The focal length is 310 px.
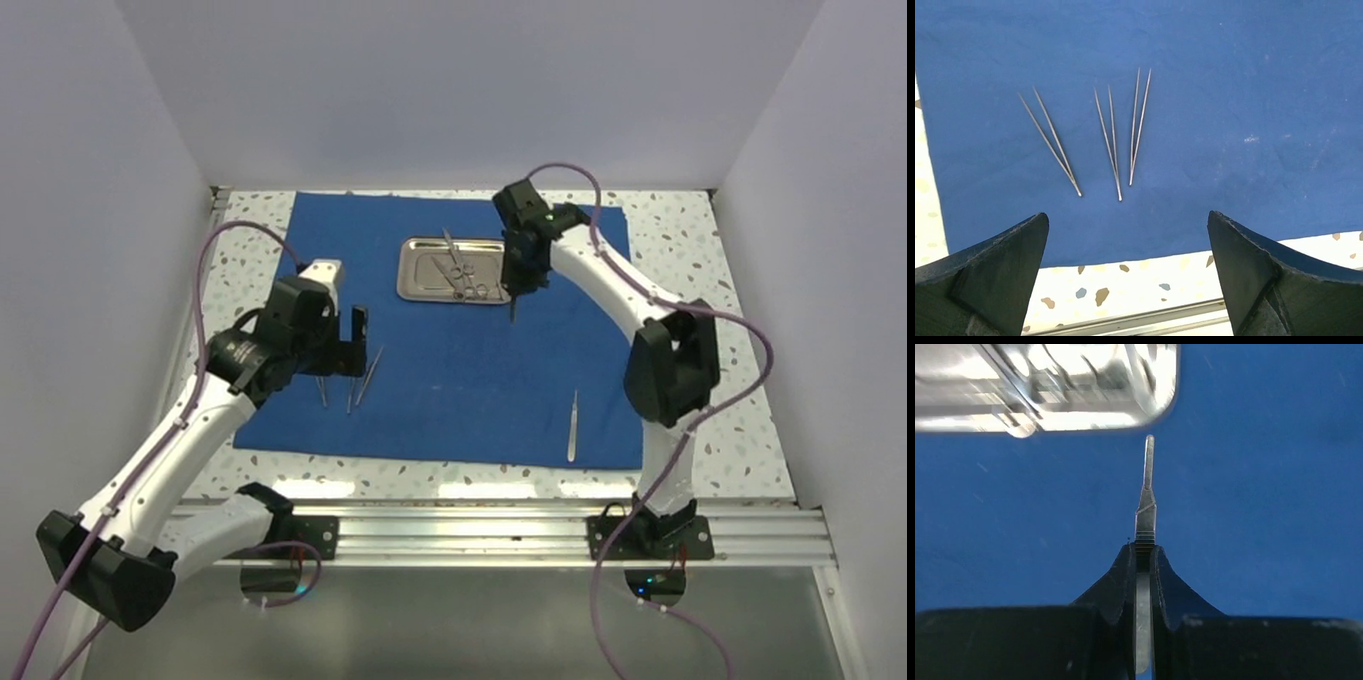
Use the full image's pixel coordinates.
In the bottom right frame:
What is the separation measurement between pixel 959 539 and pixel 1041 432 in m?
0.134

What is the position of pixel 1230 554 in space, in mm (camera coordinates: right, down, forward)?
(78, 36, 265)

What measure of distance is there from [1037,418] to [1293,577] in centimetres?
24.9

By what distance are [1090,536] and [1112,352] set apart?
0.479 feet

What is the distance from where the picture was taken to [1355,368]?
0.203 meters

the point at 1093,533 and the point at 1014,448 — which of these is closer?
the point at 1014,448

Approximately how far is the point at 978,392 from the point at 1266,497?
0.234m

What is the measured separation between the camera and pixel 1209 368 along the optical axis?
213 mm

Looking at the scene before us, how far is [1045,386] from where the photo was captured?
0.747 ft

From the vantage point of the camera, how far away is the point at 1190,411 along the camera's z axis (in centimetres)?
22.5

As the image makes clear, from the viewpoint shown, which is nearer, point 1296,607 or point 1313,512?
point 1313,512

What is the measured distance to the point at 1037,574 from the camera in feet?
0.965

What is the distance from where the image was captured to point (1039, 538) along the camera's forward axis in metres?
0.280

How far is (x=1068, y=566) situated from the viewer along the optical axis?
287 mm

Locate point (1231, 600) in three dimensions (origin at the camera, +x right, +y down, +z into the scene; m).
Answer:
(0.085, 0.081, 0.281)

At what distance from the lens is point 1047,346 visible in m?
0.218

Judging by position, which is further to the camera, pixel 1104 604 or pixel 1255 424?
pixel 1255 424
